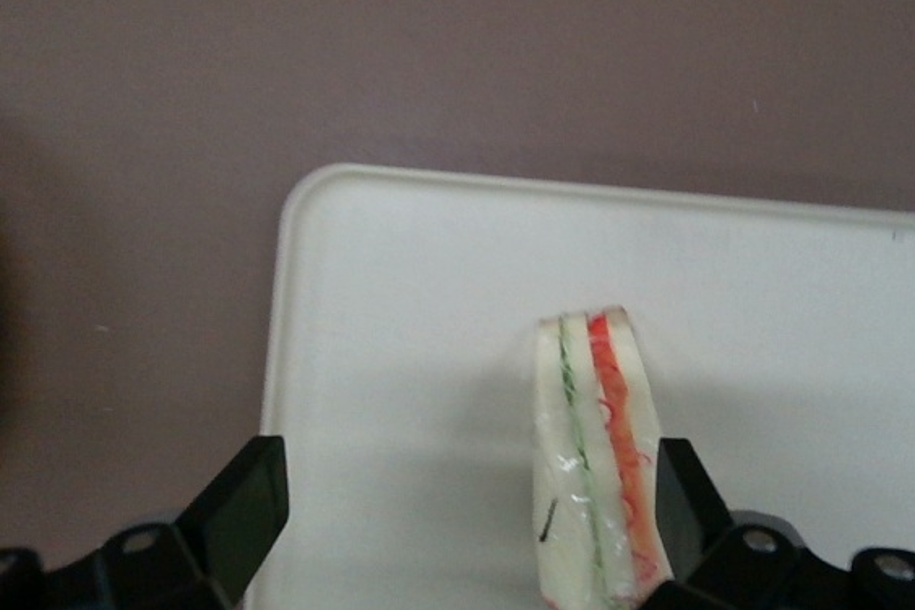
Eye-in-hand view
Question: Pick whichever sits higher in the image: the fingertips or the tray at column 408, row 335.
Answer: The tray at column 408, row 335 is higher in the image.

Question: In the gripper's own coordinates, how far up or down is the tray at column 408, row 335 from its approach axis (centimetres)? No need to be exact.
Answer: You'd move 2 centimetres down.

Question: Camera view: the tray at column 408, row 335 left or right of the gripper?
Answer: Hmm, left.

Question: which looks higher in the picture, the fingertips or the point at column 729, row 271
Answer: In the picture, the point at column 729, row 271 appears higher than the fingertips.

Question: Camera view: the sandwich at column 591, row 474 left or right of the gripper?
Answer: Hmm, right.

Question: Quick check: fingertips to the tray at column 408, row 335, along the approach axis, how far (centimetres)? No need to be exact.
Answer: 16 centimetres more.

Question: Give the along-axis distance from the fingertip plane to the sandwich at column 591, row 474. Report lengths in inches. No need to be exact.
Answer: 4 inches.

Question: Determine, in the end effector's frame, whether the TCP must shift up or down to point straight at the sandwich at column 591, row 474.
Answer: The gripper should go down.

